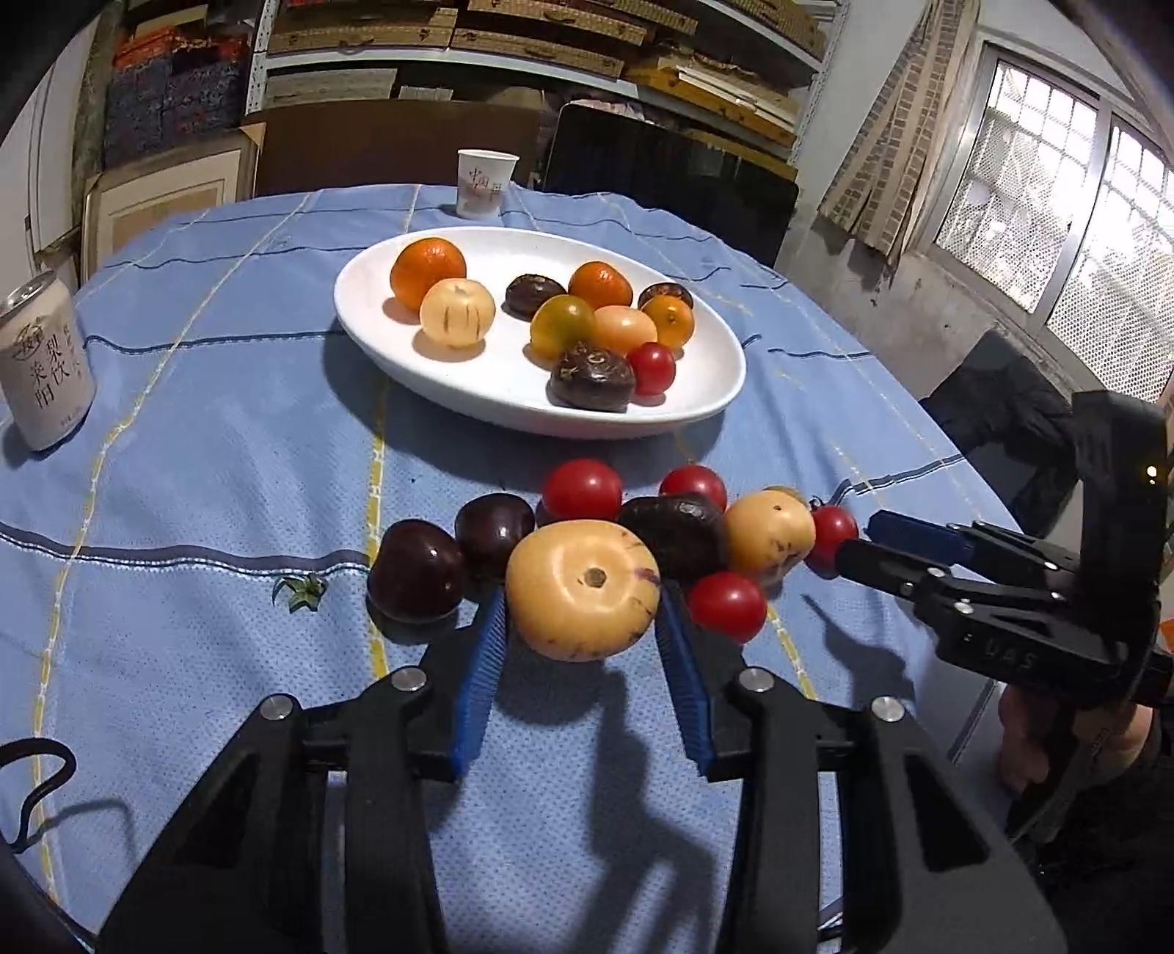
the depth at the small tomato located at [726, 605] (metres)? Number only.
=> 0.146
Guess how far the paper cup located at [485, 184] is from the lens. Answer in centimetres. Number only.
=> 42.4
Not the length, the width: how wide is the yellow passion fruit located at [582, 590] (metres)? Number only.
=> 0.039
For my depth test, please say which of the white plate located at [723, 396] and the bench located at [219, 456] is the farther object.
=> white plate
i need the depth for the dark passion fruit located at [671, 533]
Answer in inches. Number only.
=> 6.1
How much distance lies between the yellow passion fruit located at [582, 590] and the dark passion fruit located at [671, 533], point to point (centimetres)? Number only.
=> 5.7
